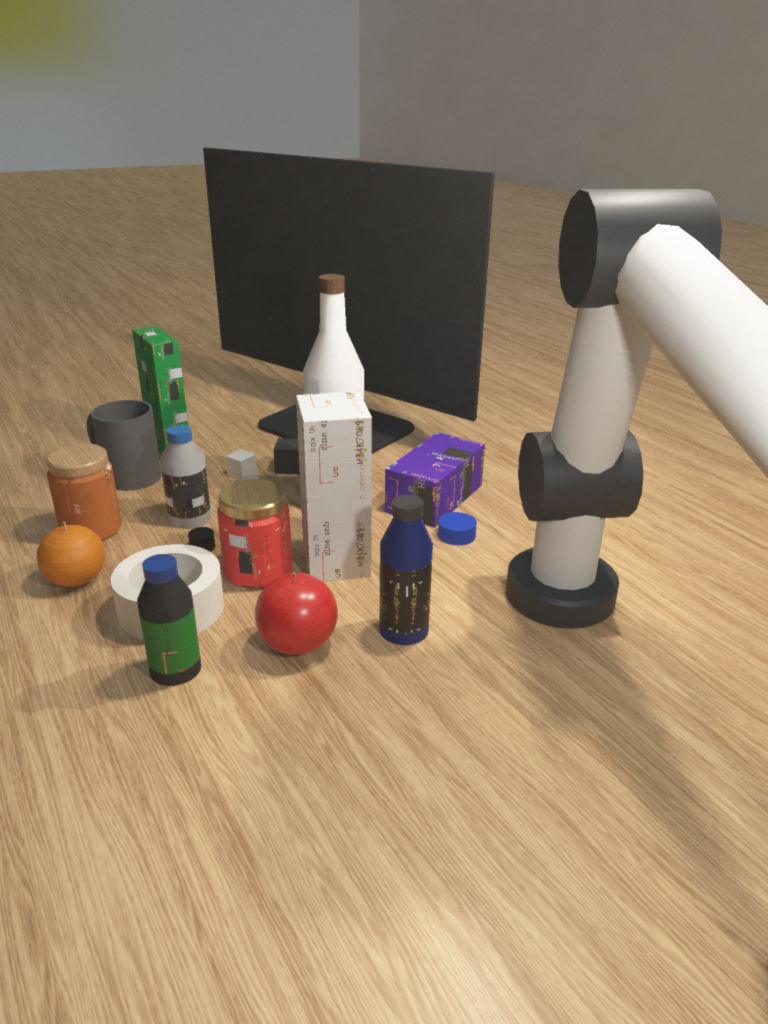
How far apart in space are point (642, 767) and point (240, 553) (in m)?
0.46

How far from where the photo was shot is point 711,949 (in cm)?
52.1

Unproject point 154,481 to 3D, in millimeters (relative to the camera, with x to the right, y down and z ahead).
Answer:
(-325, -43, 1103)

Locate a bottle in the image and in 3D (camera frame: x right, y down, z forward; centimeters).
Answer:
[168,623], at (-19.5, 10.1, 70.5)

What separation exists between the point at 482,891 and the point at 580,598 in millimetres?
341

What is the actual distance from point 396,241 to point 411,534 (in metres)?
0.51

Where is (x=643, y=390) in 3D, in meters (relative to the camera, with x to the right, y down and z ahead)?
(0.486, -0.228, 1.458)

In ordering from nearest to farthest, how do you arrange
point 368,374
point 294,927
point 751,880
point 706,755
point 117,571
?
point 294,927 < point 751,880 < point 706,755 < point 117,571 < point 368,374

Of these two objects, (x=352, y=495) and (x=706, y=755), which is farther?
(x=352, y=495)

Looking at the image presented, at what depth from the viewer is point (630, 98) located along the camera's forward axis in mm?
3537

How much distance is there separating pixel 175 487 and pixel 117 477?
154 millimetres

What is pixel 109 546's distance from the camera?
957mm

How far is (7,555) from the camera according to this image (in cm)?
93.7

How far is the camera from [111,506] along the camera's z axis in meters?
0.96

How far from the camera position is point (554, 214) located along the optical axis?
3340 mm

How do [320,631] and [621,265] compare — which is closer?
[621,265]

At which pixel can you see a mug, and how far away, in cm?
(127,442), 105.2 cm

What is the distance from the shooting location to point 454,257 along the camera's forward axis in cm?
102.0

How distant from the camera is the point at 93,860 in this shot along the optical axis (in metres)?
0.57
